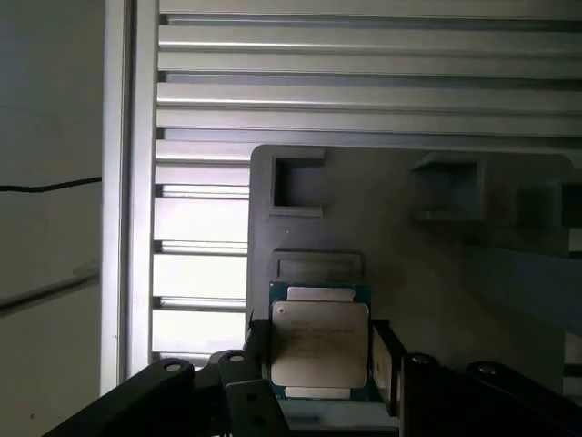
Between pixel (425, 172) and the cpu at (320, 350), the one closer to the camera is the cpu at (320, 350).
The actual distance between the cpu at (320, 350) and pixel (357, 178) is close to 12.5 cm.
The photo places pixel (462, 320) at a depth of 24.3 cm.
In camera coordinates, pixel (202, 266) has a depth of 25.3 cm.
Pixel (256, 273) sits 24.4 cm from the camera.
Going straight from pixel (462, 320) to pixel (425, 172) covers 10.3 cm.
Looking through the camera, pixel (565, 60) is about 24.3 cm away.
